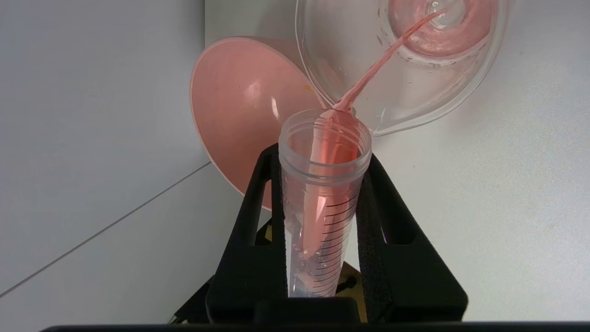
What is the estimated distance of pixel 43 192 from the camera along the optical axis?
26.3cm

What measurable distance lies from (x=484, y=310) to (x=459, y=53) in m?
0.245

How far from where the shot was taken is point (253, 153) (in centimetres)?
30.6

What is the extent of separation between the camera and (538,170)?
0.201 metres

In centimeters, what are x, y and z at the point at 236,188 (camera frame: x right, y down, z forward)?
(-5.4, 2.4, 28.9)

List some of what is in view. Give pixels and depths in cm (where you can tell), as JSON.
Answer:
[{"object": "thin red stream", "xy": [378, 64]}, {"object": "container", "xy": [414, 96], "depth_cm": 22.6}]

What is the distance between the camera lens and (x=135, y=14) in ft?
0.814

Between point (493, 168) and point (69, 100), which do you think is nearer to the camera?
point (493, 168)

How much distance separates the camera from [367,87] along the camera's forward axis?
0.803 feet

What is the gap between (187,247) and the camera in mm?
543

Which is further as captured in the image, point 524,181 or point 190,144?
point 190,144

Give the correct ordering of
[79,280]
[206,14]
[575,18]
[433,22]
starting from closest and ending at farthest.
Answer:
[575,18] < [433,22] < [206,14] < [79,280]

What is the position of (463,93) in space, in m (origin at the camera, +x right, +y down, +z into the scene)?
(0.119, -0.049, 0.205)

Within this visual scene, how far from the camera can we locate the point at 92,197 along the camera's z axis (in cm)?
31.0

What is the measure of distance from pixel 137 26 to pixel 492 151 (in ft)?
0.989

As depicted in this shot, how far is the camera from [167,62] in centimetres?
30.0

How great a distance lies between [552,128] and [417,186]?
0.103 metres

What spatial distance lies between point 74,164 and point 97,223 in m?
0.090
